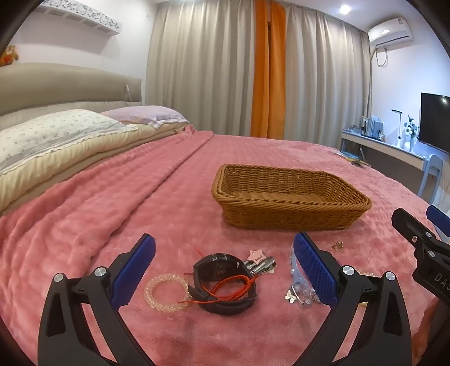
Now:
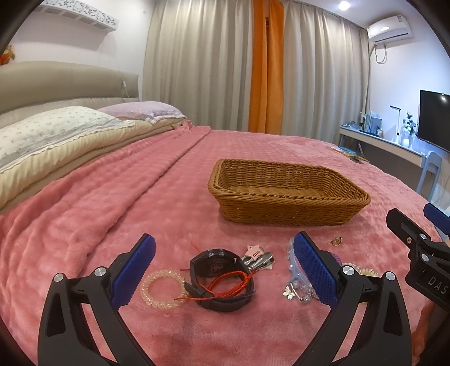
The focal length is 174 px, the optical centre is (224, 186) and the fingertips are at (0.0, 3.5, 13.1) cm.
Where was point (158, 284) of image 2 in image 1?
[161, 288]
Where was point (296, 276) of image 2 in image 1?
[298, 280]
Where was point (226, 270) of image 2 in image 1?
[229, 275]
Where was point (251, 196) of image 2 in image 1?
[254, 201]
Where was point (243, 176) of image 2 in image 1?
[246, 181]
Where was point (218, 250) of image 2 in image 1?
[221, 255]
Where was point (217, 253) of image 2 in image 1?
[220, 257]
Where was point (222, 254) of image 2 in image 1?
[225, 259]
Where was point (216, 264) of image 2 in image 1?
[219, 269]
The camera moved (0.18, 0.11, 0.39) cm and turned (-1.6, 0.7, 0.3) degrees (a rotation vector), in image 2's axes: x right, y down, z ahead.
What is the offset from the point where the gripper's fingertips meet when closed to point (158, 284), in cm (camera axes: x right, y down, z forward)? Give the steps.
Match in image 1: (161, 288)
Lens distortion: too large to triangulate
Estimated depth: about 15.4 cm
Right of the camera: about -7.1 cm
Down from the camera: about 10.5 cm
Offset = (right, down, depth) - fingertips = (-7.1, 10.5, 15.4) - (0.0, 3.5, 13.1) = (-7.1, 7.0, 2.3) cm
Between the fingers? no
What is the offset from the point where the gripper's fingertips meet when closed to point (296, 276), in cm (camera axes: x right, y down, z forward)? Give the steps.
Match in image 1: (298, 280)
Lens distortion: too large to triangulate
Estimated depth: about 16.2 cm
Right of the camera: about 8.0 cm
Down from the camera: about 10.0 cm
Offset = (right, down, depth) - fingertips = (8.0, 10.0, 16.2) - (0.0, 3.5, 13.1) = (8.0, 6.5, 3.1) cm
Between the fingers? no
